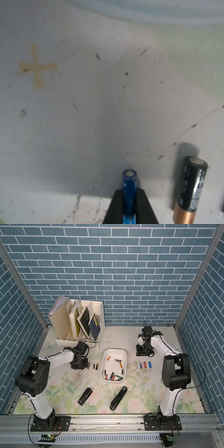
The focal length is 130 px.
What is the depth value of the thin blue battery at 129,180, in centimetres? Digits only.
9
